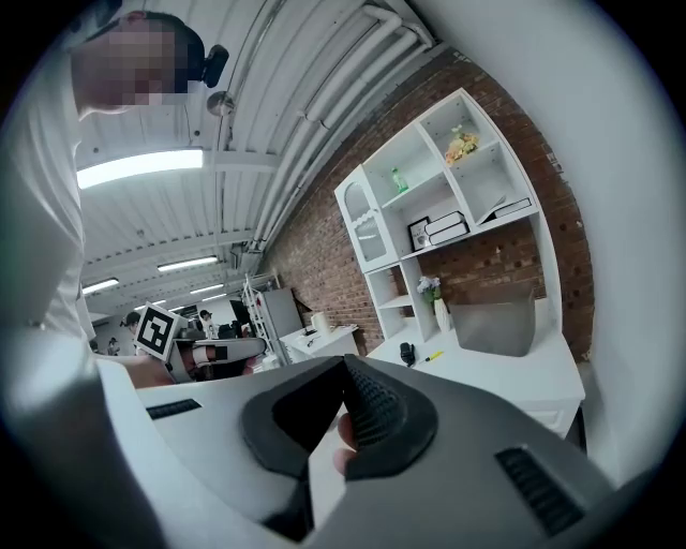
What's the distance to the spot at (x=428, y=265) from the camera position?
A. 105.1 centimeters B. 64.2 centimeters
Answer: A
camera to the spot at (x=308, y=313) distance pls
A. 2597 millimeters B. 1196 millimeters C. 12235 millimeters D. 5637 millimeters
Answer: A
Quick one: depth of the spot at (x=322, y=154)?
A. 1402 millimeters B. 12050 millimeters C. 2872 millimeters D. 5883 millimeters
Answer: A
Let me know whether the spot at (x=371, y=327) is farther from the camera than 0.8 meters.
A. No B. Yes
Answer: B
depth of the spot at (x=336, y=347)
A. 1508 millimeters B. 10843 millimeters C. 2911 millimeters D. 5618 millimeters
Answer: A
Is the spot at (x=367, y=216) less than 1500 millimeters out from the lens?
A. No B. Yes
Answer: B
